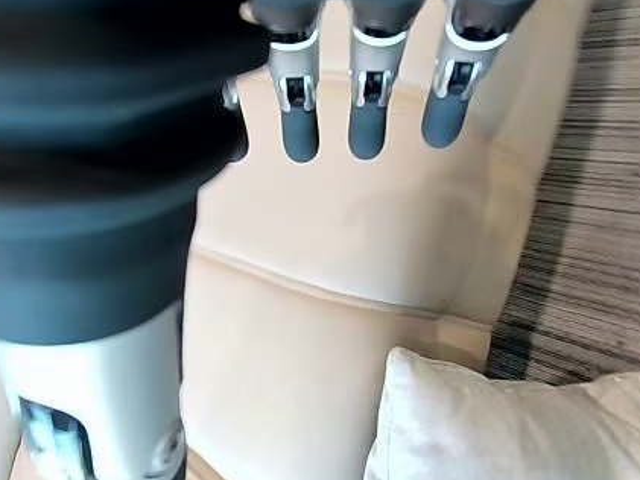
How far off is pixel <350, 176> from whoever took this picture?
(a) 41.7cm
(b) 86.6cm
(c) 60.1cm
a
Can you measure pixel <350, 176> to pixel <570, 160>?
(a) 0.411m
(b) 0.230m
a
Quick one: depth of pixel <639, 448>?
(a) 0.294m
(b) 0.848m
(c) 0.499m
c
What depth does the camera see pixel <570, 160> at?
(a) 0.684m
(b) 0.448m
a
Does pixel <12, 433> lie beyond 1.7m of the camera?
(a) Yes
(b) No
b
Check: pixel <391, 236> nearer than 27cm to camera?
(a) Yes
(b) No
b
